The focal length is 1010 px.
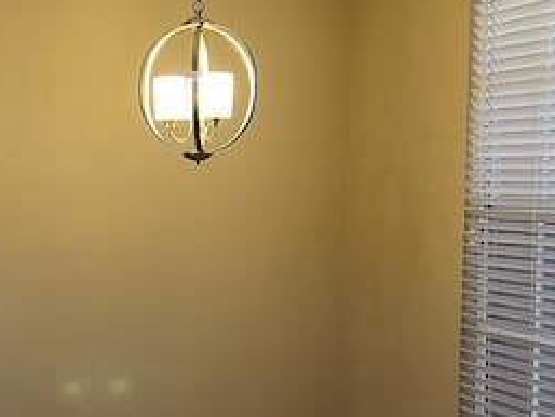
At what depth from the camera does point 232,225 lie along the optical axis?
4473 millimetres

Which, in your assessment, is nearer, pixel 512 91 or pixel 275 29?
pixel 512 91

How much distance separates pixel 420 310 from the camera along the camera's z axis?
4216 millimetres

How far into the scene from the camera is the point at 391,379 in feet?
14.5

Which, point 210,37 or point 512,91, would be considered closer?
point 512,91

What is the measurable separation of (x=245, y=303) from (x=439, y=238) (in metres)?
0.93

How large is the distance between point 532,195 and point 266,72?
140 cm

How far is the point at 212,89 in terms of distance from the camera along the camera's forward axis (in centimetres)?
305

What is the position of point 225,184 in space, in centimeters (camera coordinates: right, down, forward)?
(-23, -10, 446)

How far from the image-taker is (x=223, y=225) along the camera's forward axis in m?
4.46

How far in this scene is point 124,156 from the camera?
4230mm

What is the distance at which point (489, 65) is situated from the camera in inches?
152

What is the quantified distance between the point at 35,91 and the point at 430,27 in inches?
63.3

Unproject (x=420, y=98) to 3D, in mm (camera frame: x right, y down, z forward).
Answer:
(566, -444, 4220)

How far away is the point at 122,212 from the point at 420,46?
1.40 metres

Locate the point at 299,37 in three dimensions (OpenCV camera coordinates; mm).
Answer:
(89, -763, 4599)

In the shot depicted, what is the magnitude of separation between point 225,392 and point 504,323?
4.33ft

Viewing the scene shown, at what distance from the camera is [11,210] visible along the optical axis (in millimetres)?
4025

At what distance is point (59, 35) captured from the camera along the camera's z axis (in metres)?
4.09

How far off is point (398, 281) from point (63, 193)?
4.77ft
